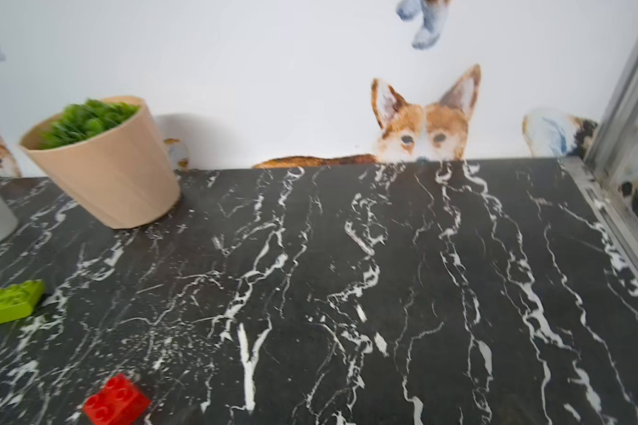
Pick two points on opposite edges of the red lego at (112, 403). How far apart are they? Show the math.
True size: about 3.5 cm
Edges: (100, 391), (132, 423)
Apparent size = sqrt((132 - 100)^2 + (423 - 391)^2) = 45 px
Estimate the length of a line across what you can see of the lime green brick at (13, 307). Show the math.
True size: about 3.6 cm
Edges: (8, 286), (17, 319)
Apparent size = sqrt((17 - 8)^2 + (319 - 286)^2) = 34 px
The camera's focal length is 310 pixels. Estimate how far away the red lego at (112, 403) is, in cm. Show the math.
Depth = focal length * true size / apparent size = 310 * 3.5 / 45 = 24.1 cm
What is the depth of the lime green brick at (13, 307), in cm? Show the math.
Depth = focal length * true size / apparent size = 310 * 3.6 / 34 = 32.8 cm
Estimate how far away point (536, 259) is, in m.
0.324
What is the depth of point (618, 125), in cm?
42.9
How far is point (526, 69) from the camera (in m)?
0.410
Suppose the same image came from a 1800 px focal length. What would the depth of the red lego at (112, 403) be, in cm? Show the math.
Depth = focal length * true size / apparent size = 1800 * 3.5 / 45 = 140.0 cm
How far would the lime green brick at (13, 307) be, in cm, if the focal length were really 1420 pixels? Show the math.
Depth = focal length * true size / apparent size = 1420 * 3.6 / 34 = 150.4 cm
